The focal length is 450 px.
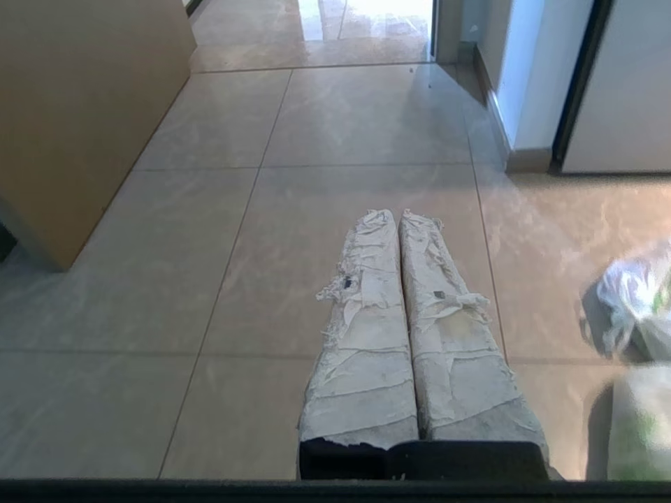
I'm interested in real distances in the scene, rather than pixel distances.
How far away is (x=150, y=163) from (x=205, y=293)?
57.9 centimetres

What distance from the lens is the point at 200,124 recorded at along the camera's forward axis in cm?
151.6

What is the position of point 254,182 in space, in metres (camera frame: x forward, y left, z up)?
(1.275, 0.229, 0.193)

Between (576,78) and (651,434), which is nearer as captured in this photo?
(651,434)

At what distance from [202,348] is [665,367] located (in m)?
0.828

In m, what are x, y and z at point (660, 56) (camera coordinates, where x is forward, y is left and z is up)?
(0.904, -0.679, 0.407)

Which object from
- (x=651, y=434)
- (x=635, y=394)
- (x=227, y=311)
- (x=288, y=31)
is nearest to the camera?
(x=651, y=434)

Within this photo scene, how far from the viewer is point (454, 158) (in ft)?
4.110

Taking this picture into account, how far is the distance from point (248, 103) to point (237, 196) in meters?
0.492

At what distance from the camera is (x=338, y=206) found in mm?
1170

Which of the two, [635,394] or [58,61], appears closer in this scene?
[635,394]

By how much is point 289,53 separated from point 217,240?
1037mm

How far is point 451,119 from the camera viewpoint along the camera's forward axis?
139.1 centimetres

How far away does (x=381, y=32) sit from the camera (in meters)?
1.875

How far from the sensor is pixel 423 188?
118.3 centimetres

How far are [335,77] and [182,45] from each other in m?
0.587

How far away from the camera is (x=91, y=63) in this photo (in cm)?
119.5

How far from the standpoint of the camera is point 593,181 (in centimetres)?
113.7

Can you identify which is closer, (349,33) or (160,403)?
(160,403)

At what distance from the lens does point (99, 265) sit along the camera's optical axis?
3.670ft

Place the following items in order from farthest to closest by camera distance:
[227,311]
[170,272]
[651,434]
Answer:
[170,272]
[227,311]
[651,434]

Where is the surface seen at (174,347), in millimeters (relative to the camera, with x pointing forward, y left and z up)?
(933, 329, -196)

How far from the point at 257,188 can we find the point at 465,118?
677mm
